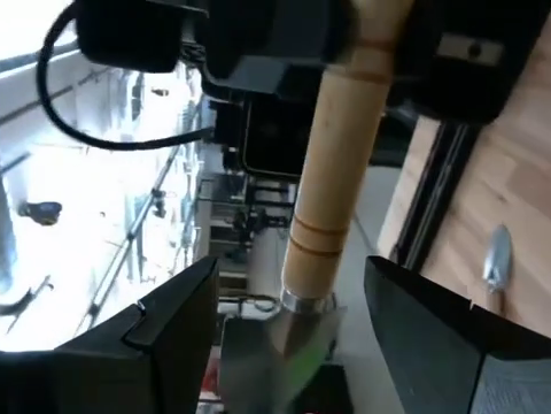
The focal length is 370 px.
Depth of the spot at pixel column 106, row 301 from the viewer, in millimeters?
Looks like 4190 mm.
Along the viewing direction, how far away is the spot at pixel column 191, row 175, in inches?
193.9 in or so.
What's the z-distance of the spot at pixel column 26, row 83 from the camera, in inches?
About 117.1 in from the camera.
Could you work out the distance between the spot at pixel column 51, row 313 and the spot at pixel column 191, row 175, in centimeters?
I'd say 230.1 cm.
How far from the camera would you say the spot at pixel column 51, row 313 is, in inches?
Approximately 133.6 in.
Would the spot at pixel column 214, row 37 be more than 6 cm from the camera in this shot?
yes
